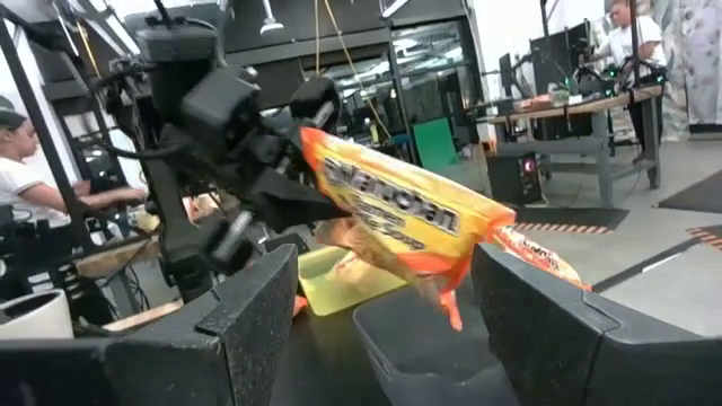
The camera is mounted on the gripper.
Give me the difference in range between the point at (116,288) and the point at (577,370), the first being farther. Report lengths in metres.
1.31
Say which is more distant from the camera: the point at (429,200) or the point at (276,34).
point at (276,34)
what is distance of the point at (148,306) to the camera
Report lengths in metres.
1.55
Out of the point at (634,104) and the point at (292,390), which is closer in?
point at (292,390)
How far is the point at (116,288) to the point at (634,104) (metres)?
3.90
